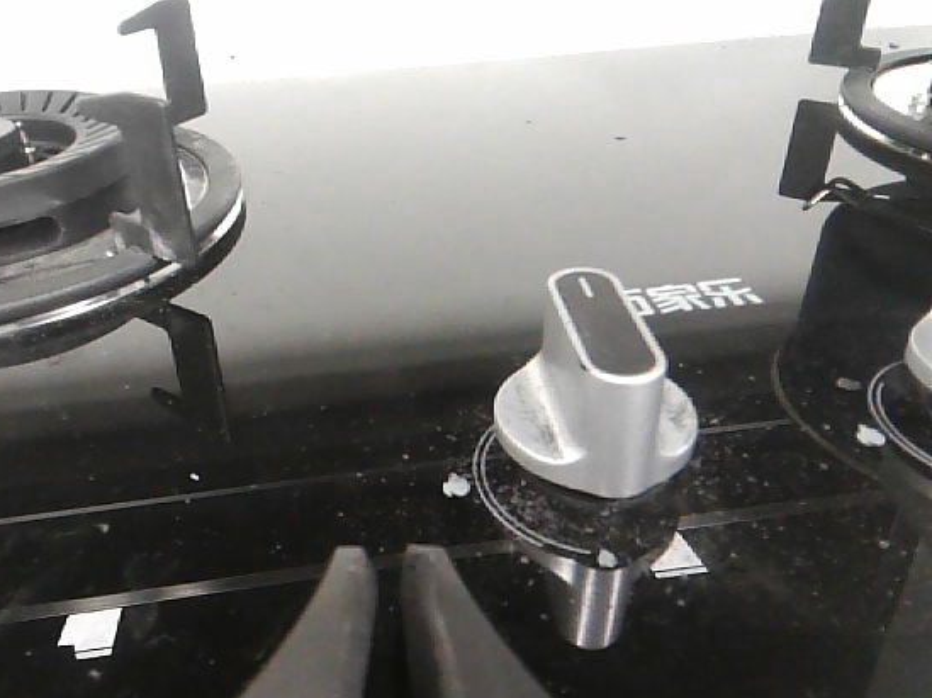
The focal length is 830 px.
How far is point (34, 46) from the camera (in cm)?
53.2
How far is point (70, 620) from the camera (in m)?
0.163
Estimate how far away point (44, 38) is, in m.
0.531
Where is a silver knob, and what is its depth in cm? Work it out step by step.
Position in the image: (589, 416)
Endpoints: (566, 486), (640, 318)
Span in pixels = √((640 − 566)² + (486 − 318)²) = 184 px
True span ≈ 3.7 cm
Distance = focal length × true span / span in pixels = 830 × 3.7 / 184 = 16.7 cm
